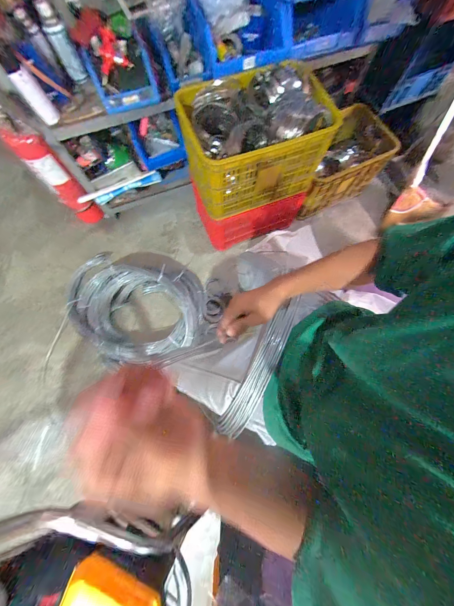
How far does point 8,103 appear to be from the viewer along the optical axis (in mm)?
733

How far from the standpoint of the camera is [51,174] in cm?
101.1

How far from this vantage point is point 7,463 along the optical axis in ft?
3.640

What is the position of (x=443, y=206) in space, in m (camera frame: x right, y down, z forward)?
(1.393, -0.625, 1.375)

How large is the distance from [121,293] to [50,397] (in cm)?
60.2

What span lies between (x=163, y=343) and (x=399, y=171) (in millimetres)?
1817

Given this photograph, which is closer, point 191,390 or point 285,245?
point 191,390

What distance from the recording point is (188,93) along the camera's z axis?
0.755 metres

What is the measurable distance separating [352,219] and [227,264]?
861mm

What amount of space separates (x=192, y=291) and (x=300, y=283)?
33.63 inches

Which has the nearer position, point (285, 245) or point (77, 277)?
point (285, 245)

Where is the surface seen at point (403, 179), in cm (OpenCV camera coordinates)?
(115.6, -81.9, 139.7)

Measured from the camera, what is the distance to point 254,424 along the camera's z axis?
0.496m

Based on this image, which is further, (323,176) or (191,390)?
(323,176)

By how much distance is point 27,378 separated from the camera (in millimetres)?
1208

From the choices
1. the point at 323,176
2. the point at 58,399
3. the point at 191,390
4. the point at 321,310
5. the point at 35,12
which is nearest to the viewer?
the point at 321,310

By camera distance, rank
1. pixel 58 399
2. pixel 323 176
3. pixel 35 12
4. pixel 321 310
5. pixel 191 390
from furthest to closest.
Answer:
pixel 323 176 → pixel 58 399 → pixel 35 12 → pixel 191 390 → pixel 321 310

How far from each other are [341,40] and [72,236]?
169.5 cm

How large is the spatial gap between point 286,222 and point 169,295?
859 millimetres

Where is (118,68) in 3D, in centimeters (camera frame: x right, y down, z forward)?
(-38.4, -83.5, 75.1)

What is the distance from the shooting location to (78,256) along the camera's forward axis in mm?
1436

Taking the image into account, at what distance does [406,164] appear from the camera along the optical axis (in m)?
1.363

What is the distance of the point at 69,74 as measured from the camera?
2.718 ft
